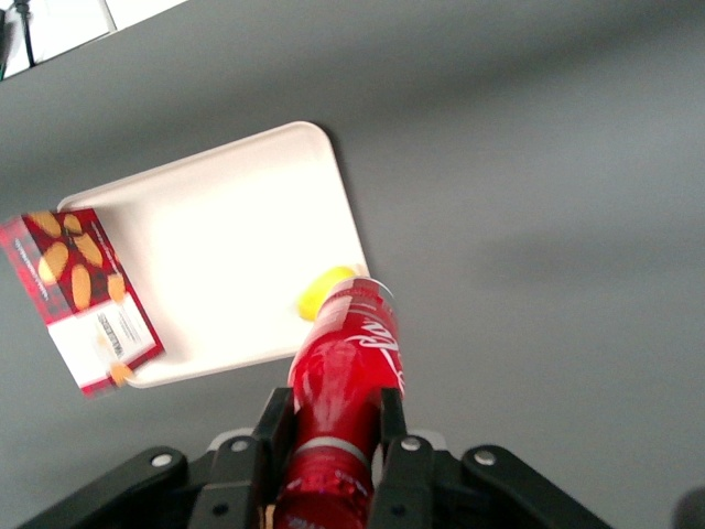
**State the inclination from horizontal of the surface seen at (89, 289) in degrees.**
84

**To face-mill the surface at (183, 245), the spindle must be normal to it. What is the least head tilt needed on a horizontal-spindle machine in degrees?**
89

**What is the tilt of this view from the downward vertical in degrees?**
14

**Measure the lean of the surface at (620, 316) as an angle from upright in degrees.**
90

